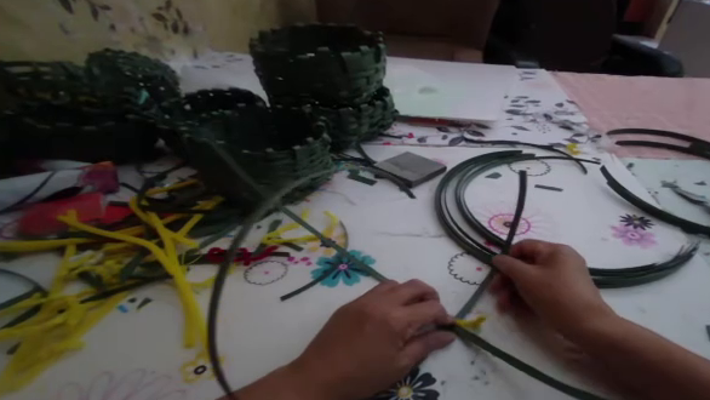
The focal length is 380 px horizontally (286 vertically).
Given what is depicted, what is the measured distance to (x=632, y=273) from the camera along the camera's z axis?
33.8 centimetres

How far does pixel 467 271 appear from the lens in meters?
0.378

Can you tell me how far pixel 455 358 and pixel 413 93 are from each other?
2.292 feet

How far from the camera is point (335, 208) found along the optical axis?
0.503m

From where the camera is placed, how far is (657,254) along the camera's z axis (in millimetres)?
355

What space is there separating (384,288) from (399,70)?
2.686 ft

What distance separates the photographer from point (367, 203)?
504 millimetres

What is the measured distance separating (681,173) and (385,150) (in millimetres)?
487

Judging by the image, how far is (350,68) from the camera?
1.726 feet

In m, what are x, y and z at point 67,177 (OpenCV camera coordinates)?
(-0.340, -0.036, 0.567)

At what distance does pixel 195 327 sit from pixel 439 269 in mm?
225

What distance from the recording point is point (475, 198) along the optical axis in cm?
48.3

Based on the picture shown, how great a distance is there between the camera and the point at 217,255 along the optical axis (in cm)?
44.2

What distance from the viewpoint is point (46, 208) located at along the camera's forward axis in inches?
21.89

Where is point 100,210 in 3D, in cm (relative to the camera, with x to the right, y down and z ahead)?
(-29.0, 1.7, 53.6)

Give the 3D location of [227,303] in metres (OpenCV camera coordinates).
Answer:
(-0.111, 0.128, 0.386)

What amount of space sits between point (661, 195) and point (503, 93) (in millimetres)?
492
